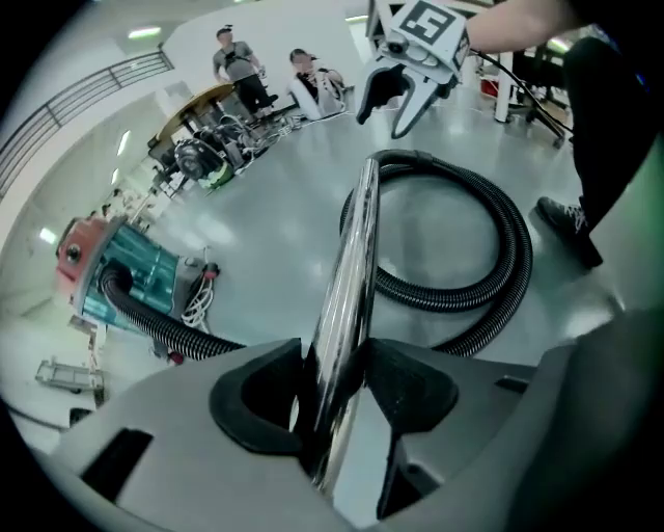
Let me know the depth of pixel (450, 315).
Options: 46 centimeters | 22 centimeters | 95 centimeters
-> 22 centimeters
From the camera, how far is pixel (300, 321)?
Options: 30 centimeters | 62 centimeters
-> 30 centimeters
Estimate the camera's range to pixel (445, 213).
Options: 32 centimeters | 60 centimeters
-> 32 centimeters
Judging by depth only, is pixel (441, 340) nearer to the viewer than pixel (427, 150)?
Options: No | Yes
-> Yes
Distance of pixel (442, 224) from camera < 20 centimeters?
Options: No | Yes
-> No
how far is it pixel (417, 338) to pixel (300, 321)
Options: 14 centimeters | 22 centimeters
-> 22 centimeters
